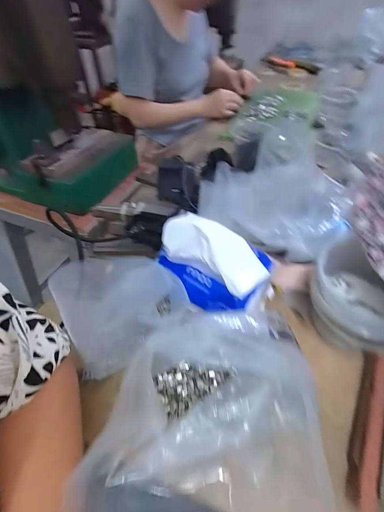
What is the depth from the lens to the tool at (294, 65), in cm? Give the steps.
Edges: (261, 60), (319, 71)
Actual span parallel to the image plane ≈ 29.5 cm
Span in the image = sqrt((319 - 261)^2 + (71 - 60)^2) = 59 px
Focal length ≈ 250 px
Depth = focal length * actual span / span in the image = 250 * 29.5 / 59 = 125.0 cm
